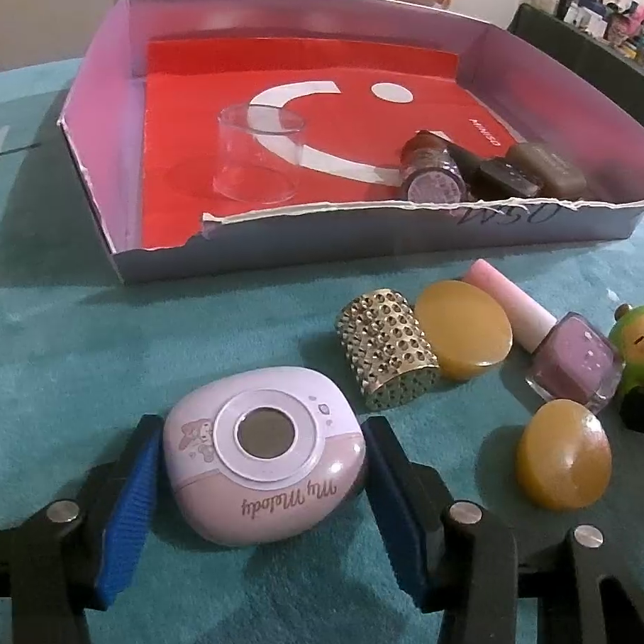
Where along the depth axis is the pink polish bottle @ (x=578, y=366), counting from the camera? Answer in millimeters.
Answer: 126 millimeters.
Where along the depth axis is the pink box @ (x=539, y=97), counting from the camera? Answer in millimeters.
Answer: 265 millimeters.
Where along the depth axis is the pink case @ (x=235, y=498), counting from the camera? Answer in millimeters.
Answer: 93 millimeters.
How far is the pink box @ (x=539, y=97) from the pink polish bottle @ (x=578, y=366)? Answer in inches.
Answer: 10.2 inches.
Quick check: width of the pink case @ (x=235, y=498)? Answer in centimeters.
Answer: 4.9 centimeters.
